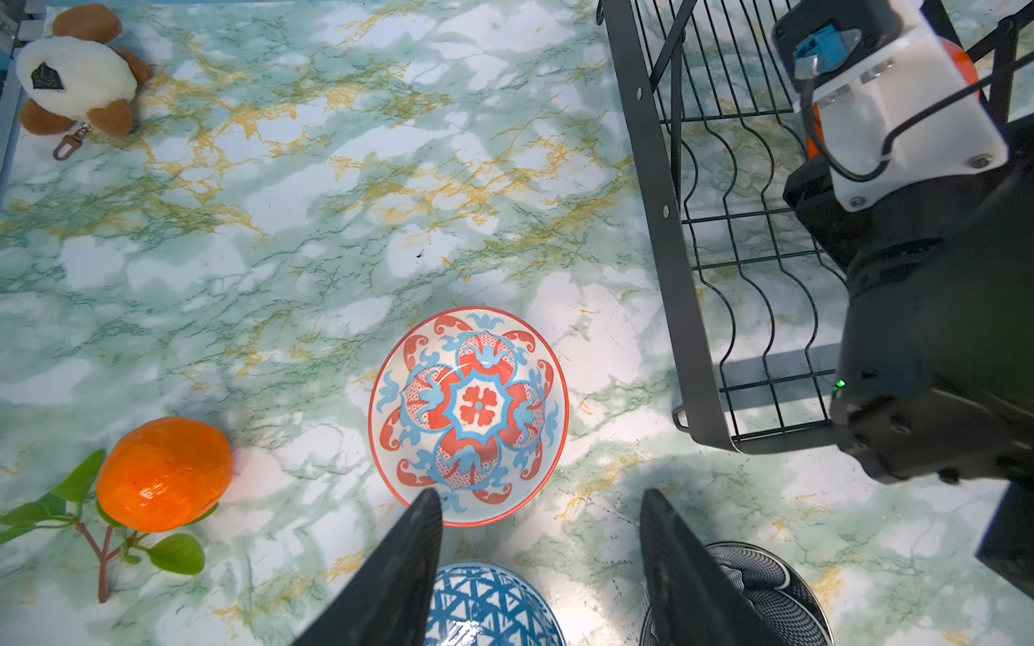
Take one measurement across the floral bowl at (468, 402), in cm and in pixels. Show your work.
Real size ≈ 12.4 cm
Opposite edges: (381, 369), (557, 461)
Size in the image = √((557 - 381)² + (461 - 369)²) = 199 px
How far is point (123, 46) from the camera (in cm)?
29.9
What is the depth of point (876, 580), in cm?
27.2
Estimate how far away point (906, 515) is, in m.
0.284
